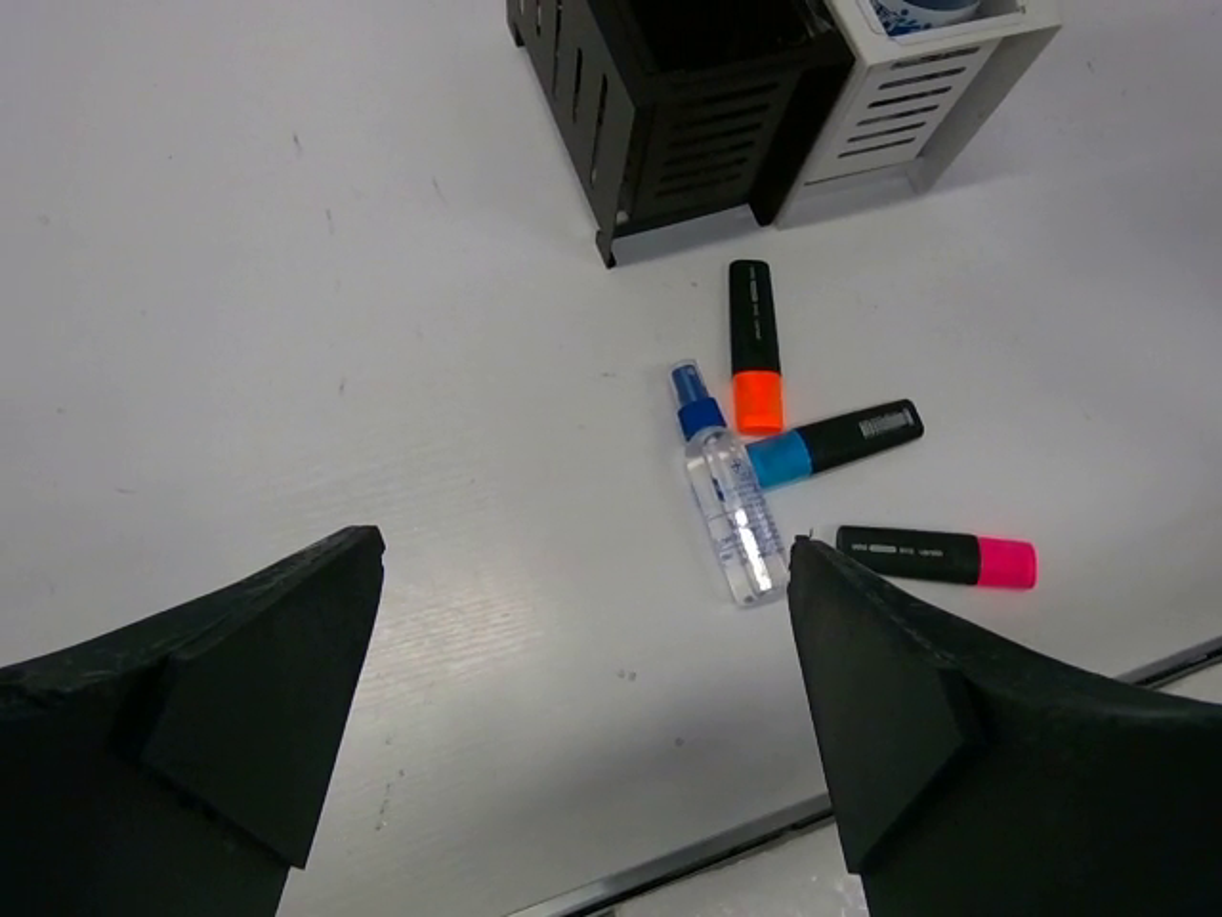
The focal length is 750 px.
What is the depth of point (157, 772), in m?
0.078
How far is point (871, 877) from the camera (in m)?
0.101
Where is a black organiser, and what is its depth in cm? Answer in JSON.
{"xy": [690, 104], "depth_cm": 33.4}
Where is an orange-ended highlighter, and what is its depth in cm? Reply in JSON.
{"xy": [753, 306], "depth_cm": 42.0}
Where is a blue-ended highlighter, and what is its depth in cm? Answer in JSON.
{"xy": [821, 447], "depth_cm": 39.8}
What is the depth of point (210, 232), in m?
0.416
